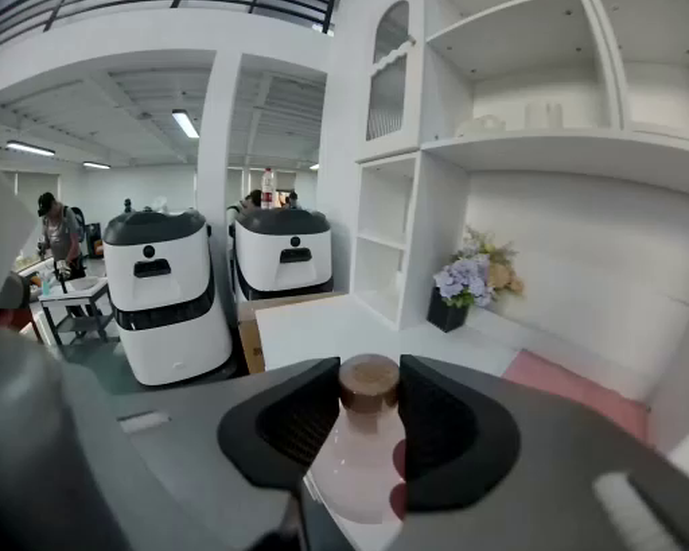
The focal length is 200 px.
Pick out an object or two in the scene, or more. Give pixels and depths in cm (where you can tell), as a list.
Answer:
- white worktop [329, 323]: 62.4 cm
- small bottle [349, 468]

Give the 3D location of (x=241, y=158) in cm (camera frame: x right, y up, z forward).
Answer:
(-223.6, 240.1, 377.5)

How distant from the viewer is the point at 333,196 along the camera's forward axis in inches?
54.87

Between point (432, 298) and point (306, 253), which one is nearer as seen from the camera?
point (432, 298)

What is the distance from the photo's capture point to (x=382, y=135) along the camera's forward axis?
0.516 metres

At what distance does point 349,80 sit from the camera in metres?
1.052

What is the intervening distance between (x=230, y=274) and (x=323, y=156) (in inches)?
45.70

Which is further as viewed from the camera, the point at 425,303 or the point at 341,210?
the point at 341,210

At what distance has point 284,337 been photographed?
1.824 feet

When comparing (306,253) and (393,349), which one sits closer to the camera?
(393,349)

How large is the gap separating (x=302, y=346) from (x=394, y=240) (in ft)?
1.317

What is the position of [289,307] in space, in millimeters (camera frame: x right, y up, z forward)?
(-189, -111, 704)

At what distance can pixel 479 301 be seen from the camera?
0.434 m

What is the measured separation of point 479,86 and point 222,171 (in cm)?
159.7

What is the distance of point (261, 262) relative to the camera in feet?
3.219

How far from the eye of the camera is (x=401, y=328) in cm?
58.7

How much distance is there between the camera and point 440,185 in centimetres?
48.9

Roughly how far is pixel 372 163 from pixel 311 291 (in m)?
0.732
